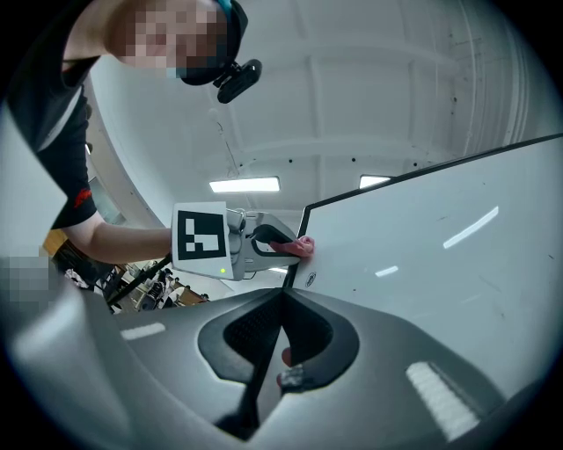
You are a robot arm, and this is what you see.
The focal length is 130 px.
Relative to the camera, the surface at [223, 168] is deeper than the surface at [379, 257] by 8 ft.
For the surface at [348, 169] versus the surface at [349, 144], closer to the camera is the surface at [349, 144].
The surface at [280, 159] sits 7 ft from the camera.
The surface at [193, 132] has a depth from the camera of 7 ft.
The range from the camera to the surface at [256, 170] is 8 ft.
